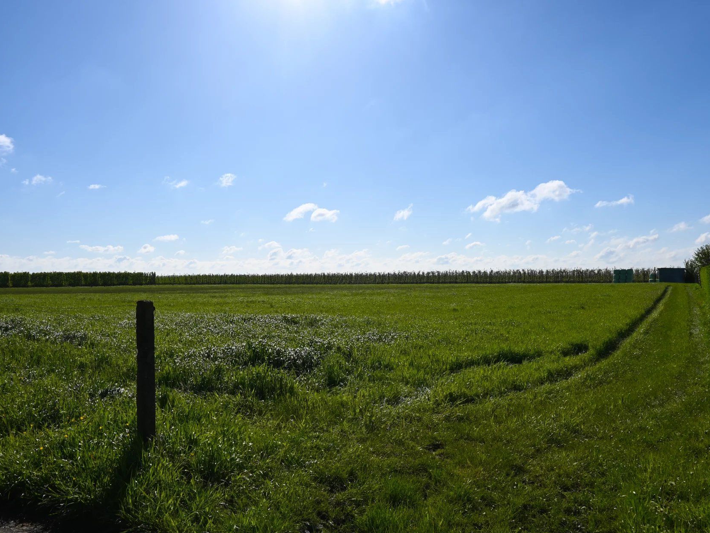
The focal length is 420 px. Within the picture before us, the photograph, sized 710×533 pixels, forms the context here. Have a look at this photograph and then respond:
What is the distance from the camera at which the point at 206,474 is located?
4.95 metres

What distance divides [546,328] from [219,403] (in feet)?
45.2

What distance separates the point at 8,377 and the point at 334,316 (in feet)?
42.1

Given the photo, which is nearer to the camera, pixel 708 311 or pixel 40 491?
pixel 40 491

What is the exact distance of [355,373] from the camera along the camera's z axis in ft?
32.4

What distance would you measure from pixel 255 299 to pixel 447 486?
106ft

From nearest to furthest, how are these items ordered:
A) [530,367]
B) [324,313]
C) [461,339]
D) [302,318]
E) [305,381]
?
[305,381] → [530,367] → [461,339] → [302,318] → [324,313]

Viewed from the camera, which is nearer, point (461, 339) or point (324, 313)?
point (461, 339)

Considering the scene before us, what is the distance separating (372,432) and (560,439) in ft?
9.63

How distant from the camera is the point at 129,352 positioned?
414 inches

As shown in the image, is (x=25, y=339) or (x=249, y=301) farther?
(x=249, y=301)

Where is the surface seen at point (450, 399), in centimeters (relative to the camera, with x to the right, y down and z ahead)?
(190, 267, 855)

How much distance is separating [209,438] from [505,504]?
149 inches

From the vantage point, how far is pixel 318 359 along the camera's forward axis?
10432 mm

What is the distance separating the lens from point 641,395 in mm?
9017

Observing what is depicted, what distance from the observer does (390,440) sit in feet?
21.3

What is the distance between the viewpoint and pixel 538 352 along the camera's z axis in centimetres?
1276

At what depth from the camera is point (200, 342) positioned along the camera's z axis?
11983 mm

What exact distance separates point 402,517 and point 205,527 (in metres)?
2.01

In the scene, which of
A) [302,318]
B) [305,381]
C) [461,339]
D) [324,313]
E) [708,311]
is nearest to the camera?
[305,381]

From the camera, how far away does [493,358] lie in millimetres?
11823

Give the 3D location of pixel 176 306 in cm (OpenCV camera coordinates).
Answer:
(-1275, 289, 2949)

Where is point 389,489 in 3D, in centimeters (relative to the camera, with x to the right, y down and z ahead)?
(40, 263, 499)
